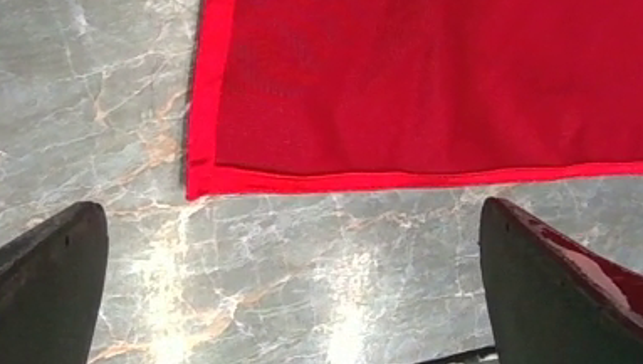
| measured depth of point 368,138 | 10.1 inches |
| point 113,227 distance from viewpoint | 9.3 inches |
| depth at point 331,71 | 9.2 inches |
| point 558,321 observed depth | 4.2 inches |
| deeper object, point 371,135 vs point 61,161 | Point 371,135 |
